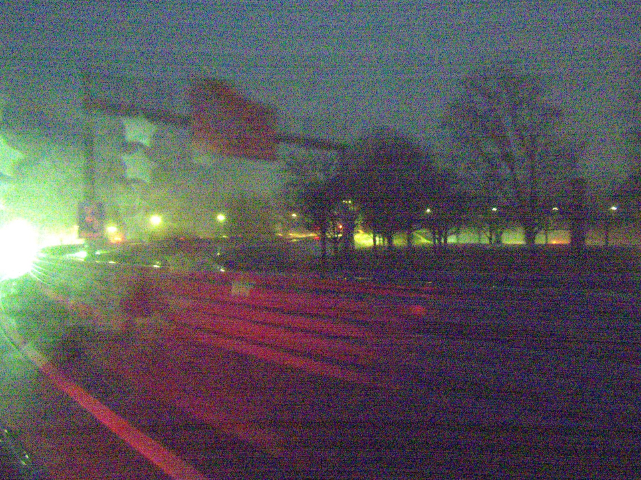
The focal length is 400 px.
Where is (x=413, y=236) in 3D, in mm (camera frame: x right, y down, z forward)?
(6964, -288, 29925)

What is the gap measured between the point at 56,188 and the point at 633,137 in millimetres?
24177

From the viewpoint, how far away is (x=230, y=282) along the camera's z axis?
8.61 meters

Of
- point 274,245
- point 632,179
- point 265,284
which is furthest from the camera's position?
point 274,245

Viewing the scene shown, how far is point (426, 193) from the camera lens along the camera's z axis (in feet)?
91.9

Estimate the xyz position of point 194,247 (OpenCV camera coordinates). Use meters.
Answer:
(-21.51, 1.22, 68.41)

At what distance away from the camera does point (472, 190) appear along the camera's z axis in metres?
41.1

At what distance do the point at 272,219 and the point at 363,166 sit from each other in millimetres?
12862

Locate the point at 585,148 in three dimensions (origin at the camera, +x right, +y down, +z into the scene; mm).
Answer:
(17434, -5861, 26152)

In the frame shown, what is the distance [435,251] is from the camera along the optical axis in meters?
61.4

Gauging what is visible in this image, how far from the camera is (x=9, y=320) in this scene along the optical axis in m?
8.50

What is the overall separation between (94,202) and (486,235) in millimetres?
64187

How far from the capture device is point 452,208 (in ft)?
95.8

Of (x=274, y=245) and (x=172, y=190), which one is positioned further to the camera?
(x=274, y=245)

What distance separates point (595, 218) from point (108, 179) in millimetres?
28895

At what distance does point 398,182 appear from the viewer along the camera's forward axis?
25.5 meters

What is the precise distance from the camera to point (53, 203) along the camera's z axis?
511 inches

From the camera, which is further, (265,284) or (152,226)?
(152,226)

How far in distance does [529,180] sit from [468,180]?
543 cm

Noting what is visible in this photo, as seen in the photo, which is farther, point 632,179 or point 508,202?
point 508,202

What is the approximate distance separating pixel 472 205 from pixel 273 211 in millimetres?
18618

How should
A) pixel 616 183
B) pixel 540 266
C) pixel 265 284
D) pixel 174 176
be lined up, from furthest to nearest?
pixel 540 266 → pixel 616 183 → pixel 174 176 → pixel 265 284

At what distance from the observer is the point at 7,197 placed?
40.9 feet
